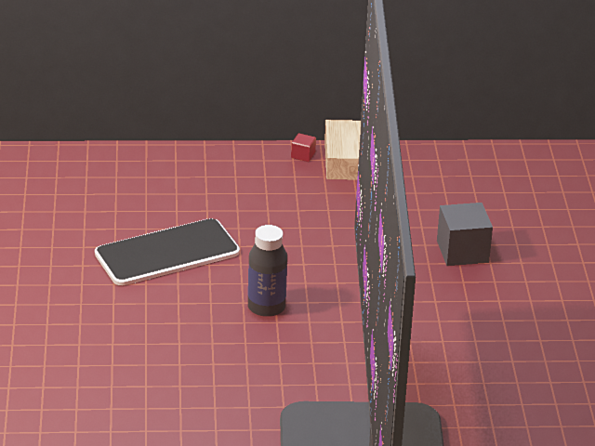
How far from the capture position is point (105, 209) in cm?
253.5

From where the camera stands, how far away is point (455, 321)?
2379 mm

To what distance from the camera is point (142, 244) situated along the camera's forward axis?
8.086 feet

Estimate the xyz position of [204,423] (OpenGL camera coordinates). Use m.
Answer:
(-0.098, -0.211, -2.220)

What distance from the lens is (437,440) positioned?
2.195 meters

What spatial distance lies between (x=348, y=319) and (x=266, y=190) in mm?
270

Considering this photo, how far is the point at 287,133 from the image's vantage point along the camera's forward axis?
9.933ft

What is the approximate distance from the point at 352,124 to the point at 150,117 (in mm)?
446

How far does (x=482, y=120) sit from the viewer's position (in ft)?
9.954

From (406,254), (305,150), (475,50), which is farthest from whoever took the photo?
(475,50)

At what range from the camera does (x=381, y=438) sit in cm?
189.3

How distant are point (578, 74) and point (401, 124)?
0.861ft

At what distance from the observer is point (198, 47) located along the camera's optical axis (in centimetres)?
293.7

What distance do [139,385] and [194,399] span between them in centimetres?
6.3

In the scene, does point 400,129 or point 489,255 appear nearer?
point 489,255

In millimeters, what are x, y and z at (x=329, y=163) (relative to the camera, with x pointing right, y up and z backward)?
(39, 74, -2592)

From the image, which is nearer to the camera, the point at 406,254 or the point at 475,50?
the point at 406,254
